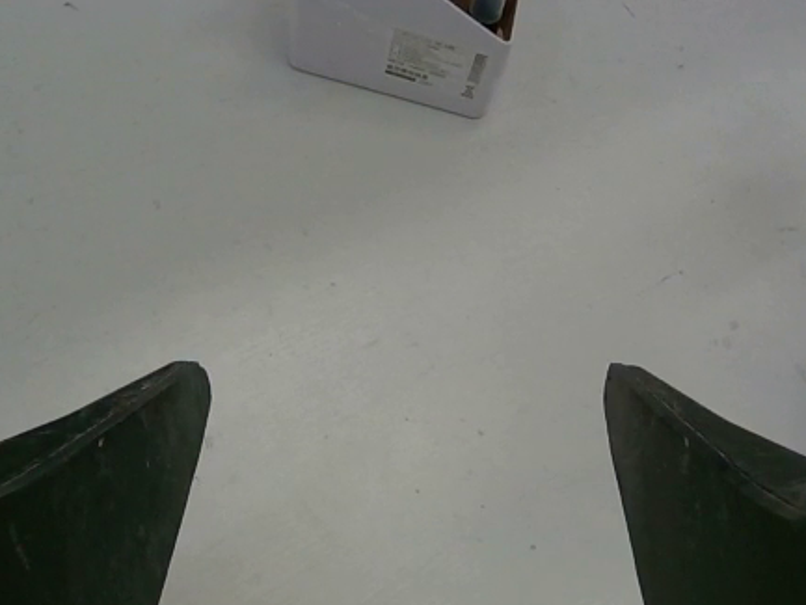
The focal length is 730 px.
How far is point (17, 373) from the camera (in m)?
0.372
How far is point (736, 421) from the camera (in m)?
0.438
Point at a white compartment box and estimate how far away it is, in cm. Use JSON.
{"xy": [371, 28], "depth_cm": 46.2}
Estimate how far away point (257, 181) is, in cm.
45.7
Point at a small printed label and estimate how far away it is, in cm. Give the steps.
Pixel: (425, 62)
Endpoints: (390, 51), (481, 78)
Size in pixels = √((481 - 390)² + (78 - 51)²) = 95 px
Actual size ≈ 6.2 cm
Depth = focal length · actual size / size in pixels = 730 · 6.2 / 95 = 47.6 cm
